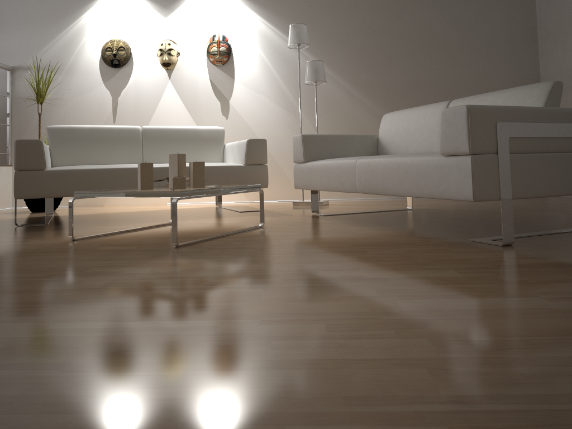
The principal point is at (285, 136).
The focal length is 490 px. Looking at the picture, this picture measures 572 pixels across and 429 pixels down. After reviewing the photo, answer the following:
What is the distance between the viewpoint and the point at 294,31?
4488mm

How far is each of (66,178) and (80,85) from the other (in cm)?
214

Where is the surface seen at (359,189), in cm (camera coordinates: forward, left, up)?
(272, -41, -30)

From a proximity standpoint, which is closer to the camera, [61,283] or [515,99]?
[61,283]

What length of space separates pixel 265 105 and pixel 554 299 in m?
4.02

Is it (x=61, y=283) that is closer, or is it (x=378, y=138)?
(x=61, y=283)

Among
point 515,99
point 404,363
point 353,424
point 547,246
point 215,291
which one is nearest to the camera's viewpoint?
point 353,424

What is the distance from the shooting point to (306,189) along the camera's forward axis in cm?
336

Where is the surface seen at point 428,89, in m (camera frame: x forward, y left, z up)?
(5.01, -1.46, 0.48)

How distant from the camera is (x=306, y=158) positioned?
3405 mm

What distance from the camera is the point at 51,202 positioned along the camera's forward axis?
13.3ft

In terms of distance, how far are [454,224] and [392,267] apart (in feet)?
4.04

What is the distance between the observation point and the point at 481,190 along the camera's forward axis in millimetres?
1951

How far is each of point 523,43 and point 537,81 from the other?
0.41 metres

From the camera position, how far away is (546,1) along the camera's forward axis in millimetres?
4808

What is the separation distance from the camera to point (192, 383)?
786mm

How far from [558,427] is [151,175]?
7.05 ft

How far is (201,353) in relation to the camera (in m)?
0.91

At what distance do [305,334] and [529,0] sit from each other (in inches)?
199

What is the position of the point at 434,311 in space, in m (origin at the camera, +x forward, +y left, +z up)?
(1.13, -0.34, -0.41)

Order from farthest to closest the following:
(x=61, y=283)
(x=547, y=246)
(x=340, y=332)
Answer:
(x=547, y=246)
(x=61, y=283)
(x=340, y=332)

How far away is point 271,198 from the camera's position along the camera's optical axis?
500 centimetres
